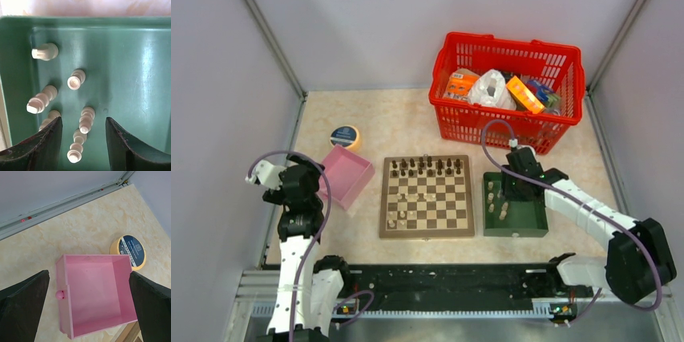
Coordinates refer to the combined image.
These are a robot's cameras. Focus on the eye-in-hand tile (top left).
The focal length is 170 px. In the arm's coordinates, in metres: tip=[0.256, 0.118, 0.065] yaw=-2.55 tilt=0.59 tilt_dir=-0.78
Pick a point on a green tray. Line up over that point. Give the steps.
Green tray: at (152, 80)
Going straight down, the gripper lands at: (90, 101)
Offset right in the picture ≈ 0.068 m
Offset up in the picture ≈ 0.030 m
Picture right, in the arm's axes = (cos(yaw), sin(yaw)) = (cos(-2.55), sin(-2.55)) = (-0.830, -0.558)
Picture up, in the arm's axes = (-sin(yaw), cos(yaw)) = (0.558, -0.830)
Move = offset right × picture right + offset up × picture up = 0.068 × (-0.830, -0.558) + 0.030 × (0.558, -0.830) = (-0.040, -0.063) m
Goal = tip + move = (0.256, 0.118) + (-0.040, -0.063) = (0.216, 0.055) m
Distance to move = √((-0.040)² + (-0.063)²) = 0.075 m
Lined up before moving (within 0.02 m)? 0.075 ≥ 0.02, so no
